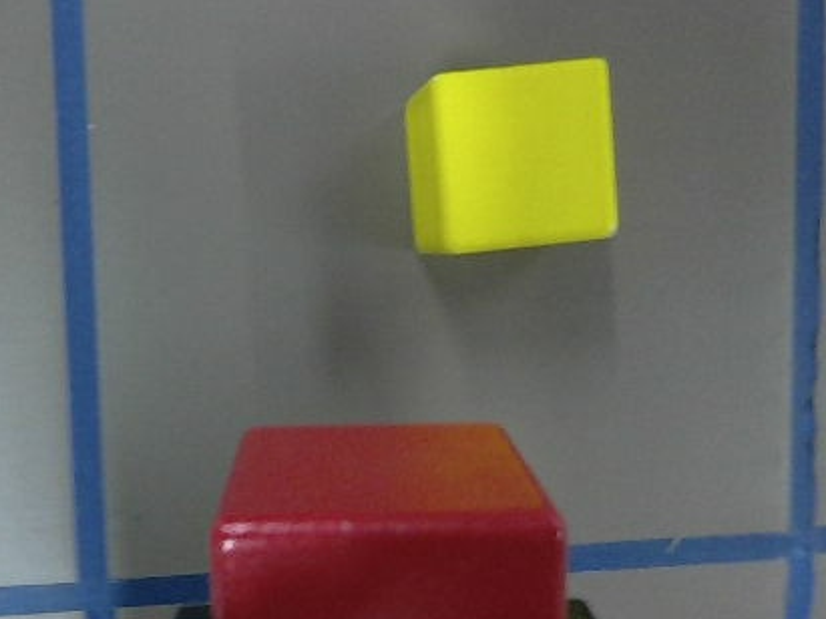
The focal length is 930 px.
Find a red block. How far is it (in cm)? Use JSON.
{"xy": [390, 557], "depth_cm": 13.2}
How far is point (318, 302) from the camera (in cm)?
30.4
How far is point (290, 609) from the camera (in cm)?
13.4
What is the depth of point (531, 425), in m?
0.313
